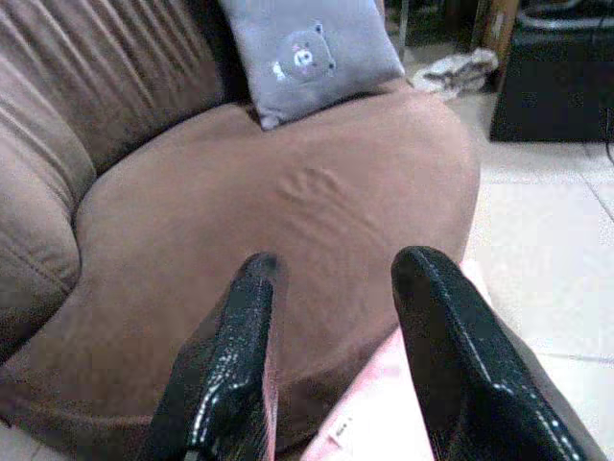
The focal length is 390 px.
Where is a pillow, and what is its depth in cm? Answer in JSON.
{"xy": [312, 53], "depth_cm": 58.0}
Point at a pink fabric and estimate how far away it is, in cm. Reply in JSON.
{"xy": [376, 423], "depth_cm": 30.3}
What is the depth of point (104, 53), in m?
0.57
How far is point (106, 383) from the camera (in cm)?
33.3
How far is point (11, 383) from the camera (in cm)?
35.8
